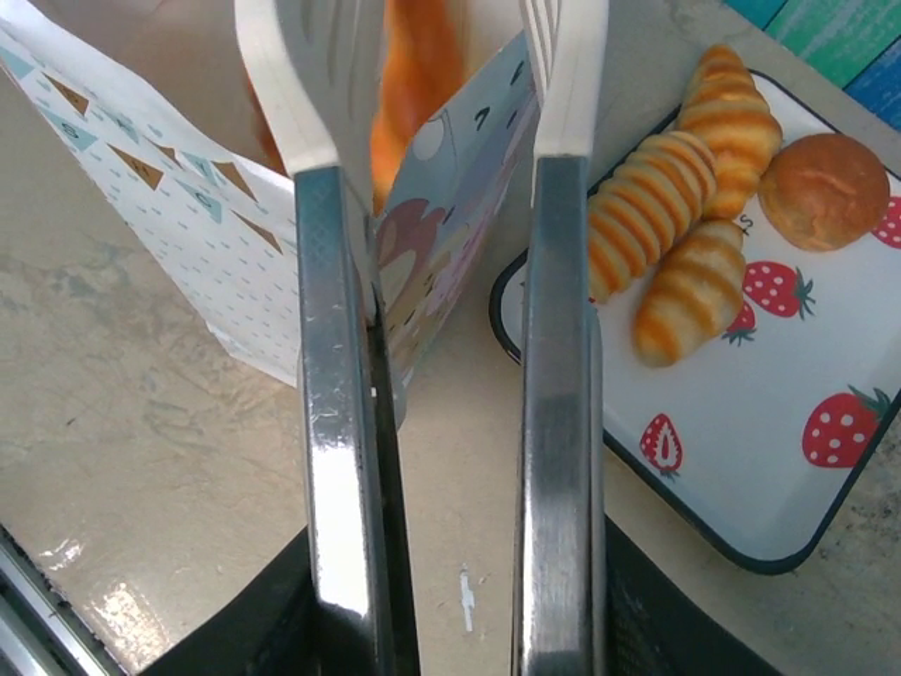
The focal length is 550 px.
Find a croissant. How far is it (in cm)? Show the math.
Pixel: (693, 299)
Endpoints: (661, 264), (724, 328)
Apparent size = sqrt((724 - 661)^2 + (328 - 264)^2) = 90 px
True size ≈ 6.2 cm
Distance = focal length * true size / apparent size = 550 * 6.2 / 90 = 37.9 cm
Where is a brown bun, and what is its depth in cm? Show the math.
Pixel: (824, 186)
Endpoints: (792, 143), (857, 239)
Apparent size = sqrt((857 - 792)^2 + (239 - 143)^2) = 116 px
True size ≈ 8.8 cm
Distance = focal length * true size / apparent size = 550 * 8.8 / 116 = 41.7 cm
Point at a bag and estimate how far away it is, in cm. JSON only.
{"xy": [207, 210], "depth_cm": 15.2}
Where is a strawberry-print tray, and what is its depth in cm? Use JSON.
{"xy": [755, 433], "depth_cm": 38.2}
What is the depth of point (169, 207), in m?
0.166
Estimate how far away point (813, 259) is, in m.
0.435
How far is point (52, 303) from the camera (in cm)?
35.6
